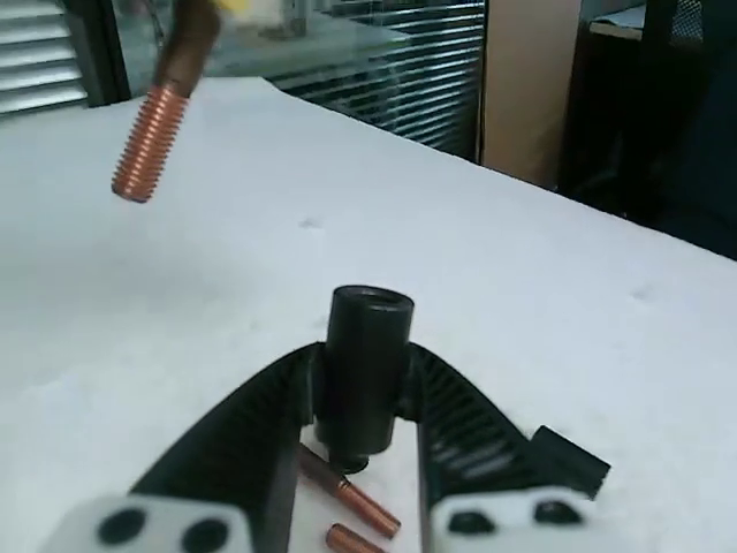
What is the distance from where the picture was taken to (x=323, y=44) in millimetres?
926

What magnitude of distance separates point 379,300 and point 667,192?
1.592 ft

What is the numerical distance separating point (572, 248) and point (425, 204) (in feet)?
0.425

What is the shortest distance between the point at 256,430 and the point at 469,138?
1250mm

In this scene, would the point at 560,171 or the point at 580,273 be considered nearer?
the point at 580,273

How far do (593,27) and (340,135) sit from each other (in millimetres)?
1017

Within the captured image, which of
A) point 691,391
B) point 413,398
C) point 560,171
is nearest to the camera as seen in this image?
point 413,398

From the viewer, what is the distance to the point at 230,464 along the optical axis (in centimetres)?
8.6

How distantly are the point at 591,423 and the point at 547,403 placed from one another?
22 millimetres

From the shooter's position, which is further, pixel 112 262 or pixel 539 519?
pixel 112 262

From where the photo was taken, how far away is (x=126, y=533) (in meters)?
0.072

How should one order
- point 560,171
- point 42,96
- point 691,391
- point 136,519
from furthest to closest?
point 560,171 > point 42,96 > point 691,391 > point 136,519

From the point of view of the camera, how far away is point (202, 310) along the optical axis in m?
0.321

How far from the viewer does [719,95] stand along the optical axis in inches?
17.64

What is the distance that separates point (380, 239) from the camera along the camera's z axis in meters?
0.405

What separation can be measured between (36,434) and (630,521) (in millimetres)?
268

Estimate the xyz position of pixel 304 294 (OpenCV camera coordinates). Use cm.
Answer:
(-5.0, 1.2, 34.1)

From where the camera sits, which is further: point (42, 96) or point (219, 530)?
point (42, 96)

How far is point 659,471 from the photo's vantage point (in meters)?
0.243

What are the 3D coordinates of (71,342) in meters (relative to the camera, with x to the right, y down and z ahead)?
(-0.171, 0.037, 0.290)

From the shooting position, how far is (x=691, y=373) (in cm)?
29.7

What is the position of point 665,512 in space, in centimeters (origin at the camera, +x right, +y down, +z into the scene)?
(12.4, 10.3, 22.7)

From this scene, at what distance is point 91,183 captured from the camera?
0.447 m
